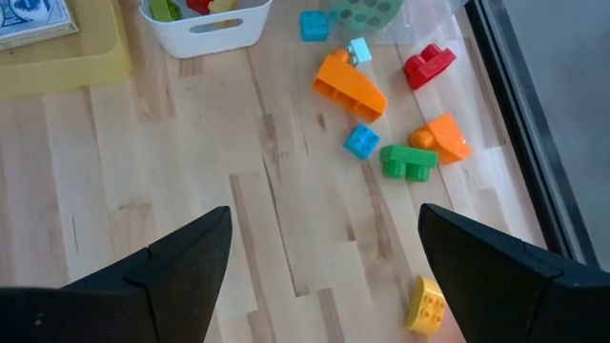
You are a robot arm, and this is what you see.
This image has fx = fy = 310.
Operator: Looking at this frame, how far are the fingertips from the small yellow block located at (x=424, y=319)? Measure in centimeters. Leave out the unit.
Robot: 32
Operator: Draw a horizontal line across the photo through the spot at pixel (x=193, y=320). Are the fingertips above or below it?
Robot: above
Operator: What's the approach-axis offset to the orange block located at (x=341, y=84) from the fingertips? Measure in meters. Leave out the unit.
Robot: 0.29
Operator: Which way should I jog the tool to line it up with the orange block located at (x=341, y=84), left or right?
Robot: right
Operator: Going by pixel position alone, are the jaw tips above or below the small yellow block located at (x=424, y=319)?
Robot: above
